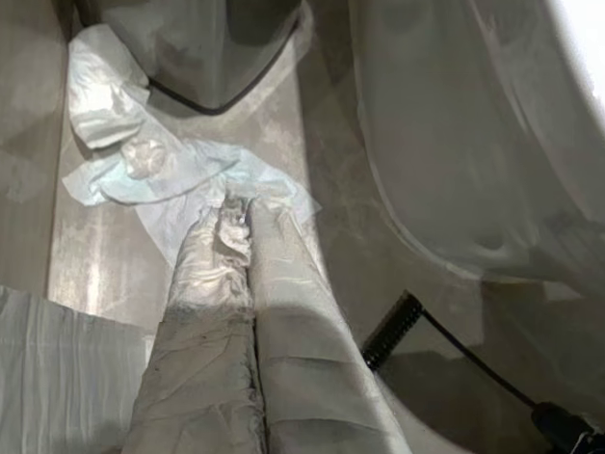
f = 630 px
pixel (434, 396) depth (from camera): 0.672 metres
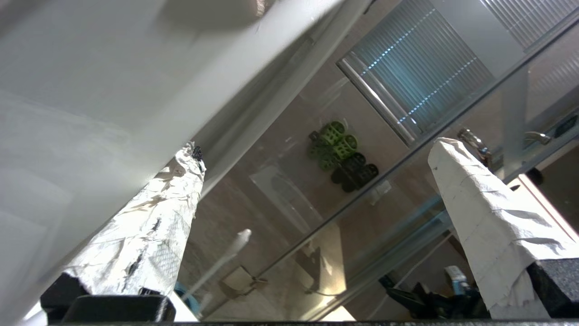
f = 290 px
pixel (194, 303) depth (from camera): 0.784 metres
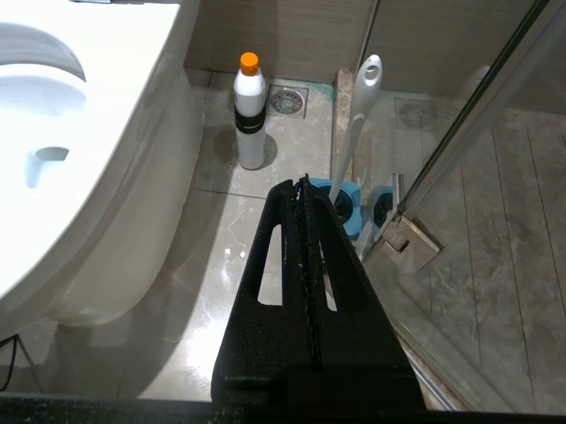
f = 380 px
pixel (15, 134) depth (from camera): 0.545 metres
